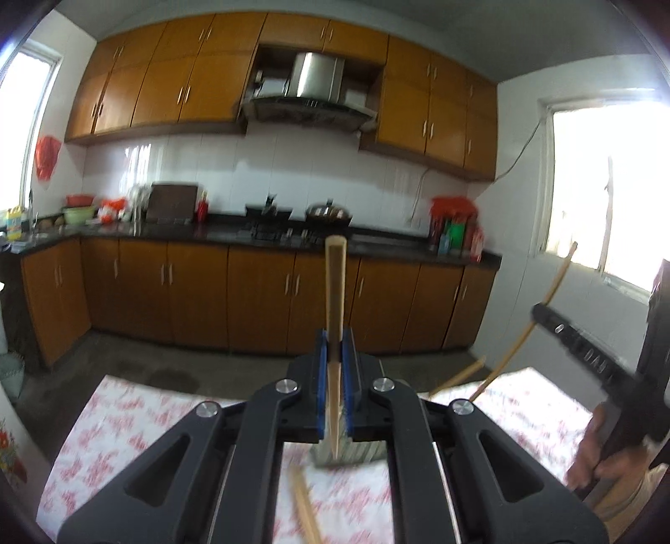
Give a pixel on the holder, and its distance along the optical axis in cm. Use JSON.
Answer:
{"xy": [352, 450], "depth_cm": 31.3}

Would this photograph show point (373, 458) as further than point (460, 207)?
No

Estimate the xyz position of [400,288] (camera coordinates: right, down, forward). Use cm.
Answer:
(41.9, 9.3, 158.1)

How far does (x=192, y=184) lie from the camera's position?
5.285 feet

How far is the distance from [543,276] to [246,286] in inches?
74.45

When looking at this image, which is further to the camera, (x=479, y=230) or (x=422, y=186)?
(x=422, y=186)

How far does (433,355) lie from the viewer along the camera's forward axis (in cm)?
183.0

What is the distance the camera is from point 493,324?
5.615 ft

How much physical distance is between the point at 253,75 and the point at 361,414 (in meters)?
1.92

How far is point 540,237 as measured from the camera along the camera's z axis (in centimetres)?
138.7

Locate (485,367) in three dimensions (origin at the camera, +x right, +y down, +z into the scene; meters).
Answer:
(1.217, 0.752, 1.694)

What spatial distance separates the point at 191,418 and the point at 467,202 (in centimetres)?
234.8

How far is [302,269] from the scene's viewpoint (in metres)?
1.42

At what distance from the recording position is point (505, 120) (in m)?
1.51

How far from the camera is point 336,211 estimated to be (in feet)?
5.14

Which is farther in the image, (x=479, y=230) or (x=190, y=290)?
(x=479, y=230)

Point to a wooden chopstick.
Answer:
(336, 293)

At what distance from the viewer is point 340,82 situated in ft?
4.53

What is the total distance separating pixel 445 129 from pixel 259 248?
1.53m
